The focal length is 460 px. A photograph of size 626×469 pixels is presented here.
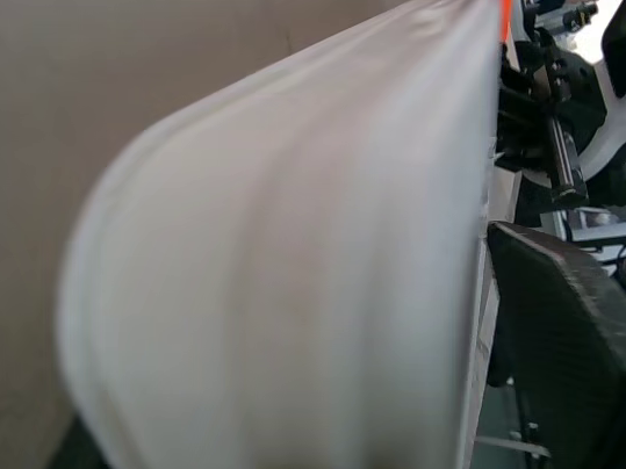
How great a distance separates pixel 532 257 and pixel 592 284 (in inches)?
0.52

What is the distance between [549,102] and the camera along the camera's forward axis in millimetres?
204

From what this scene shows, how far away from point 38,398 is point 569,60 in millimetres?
239

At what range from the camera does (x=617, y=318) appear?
0.202 feet

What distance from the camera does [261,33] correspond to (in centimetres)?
13.8

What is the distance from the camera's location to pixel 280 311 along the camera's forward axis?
8.3 cm

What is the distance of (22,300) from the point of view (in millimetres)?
78

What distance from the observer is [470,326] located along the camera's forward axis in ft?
0.31

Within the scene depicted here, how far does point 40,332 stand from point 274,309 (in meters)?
0.04

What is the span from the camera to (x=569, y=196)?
191 mm

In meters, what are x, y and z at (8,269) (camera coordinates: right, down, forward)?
(-0.050, 0.006, 0.077)

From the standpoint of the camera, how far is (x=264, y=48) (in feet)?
0.45

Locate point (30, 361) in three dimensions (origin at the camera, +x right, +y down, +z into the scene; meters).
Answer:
(-0.048, 0.022, 0.079)

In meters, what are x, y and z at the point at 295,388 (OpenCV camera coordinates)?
(-0.003, 0.025, 0.076)

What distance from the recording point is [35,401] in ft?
0.25

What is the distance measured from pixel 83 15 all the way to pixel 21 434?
78 mm
